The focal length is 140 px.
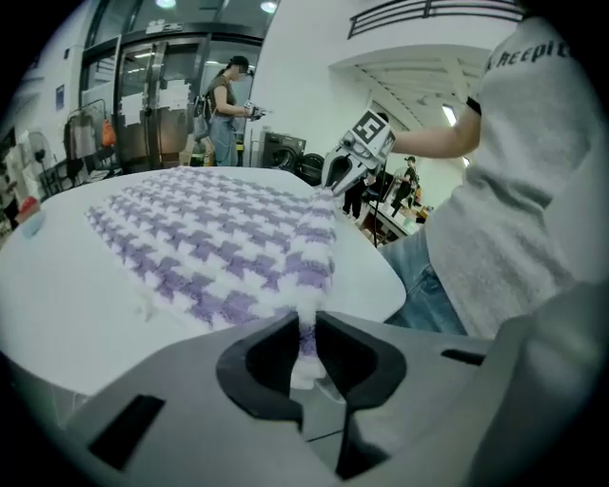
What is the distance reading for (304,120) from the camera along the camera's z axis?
2386 millimetres

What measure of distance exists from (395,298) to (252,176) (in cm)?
47.8

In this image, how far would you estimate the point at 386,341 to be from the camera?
5.6 cm

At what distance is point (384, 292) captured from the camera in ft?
0.65

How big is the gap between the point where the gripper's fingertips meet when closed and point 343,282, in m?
0.09

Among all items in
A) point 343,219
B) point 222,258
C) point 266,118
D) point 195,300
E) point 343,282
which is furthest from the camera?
point 266,118

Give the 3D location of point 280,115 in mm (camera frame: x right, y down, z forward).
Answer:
(-491, -2352, 2182)

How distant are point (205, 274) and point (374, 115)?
1.222 ft

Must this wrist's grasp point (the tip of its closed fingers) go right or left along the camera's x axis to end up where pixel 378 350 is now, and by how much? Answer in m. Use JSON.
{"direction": "right", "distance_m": 0.024}

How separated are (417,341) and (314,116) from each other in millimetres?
3471

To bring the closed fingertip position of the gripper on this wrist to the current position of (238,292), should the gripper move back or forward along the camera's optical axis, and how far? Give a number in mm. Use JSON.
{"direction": "forward", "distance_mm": 30}

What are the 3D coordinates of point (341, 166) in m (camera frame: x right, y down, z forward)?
(0.083, -0.176, 0.318)

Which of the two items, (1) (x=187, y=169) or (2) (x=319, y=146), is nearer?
(1) (x=187, y=169)

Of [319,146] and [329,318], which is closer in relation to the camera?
[329,318]

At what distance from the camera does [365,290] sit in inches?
7.58

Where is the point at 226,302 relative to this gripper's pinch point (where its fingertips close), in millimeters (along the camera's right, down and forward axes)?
(-90, 11, 21)

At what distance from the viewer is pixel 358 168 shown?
279 millimetres

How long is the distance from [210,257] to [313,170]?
2056 mm

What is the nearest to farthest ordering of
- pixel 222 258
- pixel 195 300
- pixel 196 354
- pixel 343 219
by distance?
pixel 196 354 → pixel 195 300 → pixel 222 258 → pixel 343 219

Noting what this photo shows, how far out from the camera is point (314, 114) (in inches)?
92.93

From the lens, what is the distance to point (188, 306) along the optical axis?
119 millimetres

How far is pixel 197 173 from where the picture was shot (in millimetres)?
345

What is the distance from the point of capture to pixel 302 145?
1.95 meters

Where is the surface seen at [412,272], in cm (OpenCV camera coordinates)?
(18.0, 5.5, 20.9)

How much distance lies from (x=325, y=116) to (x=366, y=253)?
3.42 meters

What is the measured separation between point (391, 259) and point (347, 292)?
154 mm

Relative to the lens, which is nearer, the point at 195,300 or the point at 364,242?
the point at 195,300
